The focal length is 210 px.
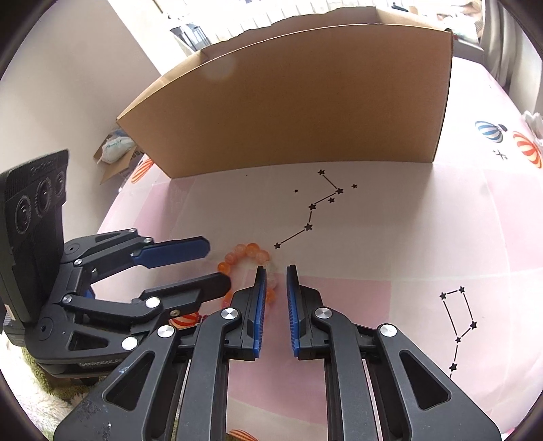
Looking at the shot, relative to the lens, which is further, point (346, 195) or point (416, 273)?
point (346, 195)

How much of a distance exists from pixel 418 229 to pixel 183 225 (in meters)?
0.202

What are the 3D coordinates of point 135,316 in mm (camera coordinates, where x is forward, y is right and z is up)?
(74, -67, -44)

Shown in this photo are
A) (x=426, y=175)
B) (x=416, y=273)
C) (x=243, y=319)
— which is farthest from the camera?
(x=426, y=175)

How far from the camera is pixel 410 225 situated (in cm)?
11.8

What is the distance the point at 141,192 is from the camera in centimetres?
26.9

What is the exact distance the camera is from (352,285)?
11.5 cm

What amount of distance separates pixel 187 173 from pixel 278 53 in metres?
0.179

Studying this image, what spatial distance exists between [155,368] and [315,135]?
0.163 metres

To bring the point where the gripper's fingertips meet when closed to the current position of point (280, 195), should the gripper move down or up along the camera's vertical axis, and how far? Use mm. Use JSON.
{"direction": "up", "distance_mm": 58}

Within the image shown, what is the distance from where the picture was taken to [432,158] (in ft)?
0.422

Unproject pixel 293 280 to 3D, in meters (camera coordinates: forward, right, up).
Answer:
(0.102, 0.008, -0.029)

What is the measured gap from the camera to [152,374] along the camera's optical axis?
42mm

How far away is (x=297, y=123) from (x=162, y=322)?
0.492 feet

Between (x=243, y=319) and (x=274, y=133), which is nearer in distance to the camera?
(x=243, y=319)

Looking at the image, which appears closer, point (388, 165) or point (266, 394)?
point (266, 394)

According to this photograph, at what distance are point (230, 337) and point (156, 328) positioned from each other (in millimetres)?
41

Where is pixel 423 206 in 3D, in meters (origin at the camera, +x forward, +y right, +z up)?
(0.121, 0.102, 0.011)

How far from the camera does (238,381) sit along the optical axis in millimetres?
104

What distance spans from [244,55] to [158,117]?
103 mm

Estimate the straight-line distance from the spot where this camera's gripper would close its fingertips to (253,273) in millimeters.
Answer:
22

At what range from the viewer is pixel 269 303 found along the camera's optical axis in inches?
5.00

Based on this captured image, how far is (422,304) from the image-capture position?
0.306 ft

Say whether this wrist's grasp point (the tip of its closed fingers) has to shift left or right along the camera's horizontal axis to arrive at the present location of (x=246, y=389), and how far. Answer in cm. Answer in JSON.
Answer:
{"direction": "left", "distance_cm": 2.1}

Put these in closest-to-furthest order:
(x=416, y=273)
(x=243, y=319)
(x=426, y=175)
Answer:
(x=243, y=319) < (x=416, y=273) < (x=426, y=175)

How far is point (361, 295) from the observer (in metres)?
0.110

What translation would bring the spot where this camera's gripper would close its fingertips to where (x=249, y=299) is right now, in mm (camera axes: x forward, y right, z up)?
(-38, -14, 1)
